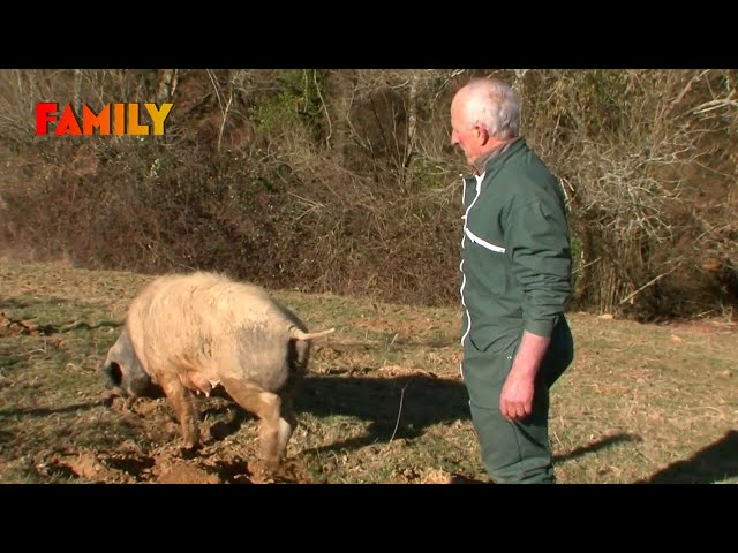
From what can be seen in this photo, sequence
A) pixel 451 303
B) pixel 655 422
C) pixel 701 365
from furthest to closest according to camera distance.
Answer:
pixel 451 303, pixel 701 365, pixel 655 422

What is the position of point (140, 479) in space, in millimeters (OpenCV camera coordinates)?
(-1629, 1448, 6008)

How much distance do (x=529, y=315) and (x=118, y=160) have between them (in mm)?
17013

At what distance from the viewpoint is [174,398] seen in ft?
23.3

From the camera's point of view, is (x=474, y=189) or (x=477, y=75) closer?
(x=474, y=189)

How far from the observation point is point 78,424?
23.2 feet

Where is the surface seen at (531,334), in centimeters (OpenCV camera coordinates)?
(72, 26, 374)

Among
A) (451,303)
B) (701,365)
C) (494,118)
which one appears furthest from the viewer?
(451,303)

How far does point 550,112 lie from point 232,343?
42.5 feet

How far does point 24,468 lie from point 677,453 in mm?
5718

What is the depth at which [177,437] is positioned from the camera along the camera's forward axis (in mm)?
7234

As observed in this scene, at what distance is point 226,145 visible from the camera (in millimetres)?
20406

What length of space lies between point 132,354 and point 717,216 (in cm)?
1445

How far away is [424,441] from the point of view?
24.6 feet

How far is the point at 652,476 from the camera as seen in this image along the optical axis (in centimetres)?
730

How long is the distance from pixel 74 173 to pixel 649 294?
13432 millimetres

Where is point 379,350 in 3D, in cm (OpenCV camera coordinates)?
(14, 94, 1072)

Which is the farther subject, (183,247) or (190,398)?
(183,247)

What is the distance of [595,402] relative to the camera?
938cm

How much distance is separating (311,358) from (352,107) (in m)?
13.0

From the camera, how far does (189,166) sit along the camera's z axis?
18.8 metres

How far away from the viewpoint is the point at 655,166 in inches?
690

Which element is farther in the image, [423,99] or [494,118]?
[423,99]
